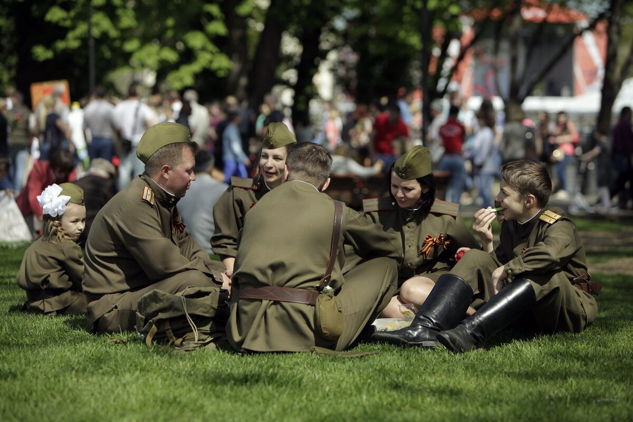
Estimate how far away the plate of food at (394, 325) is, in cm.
1269.5
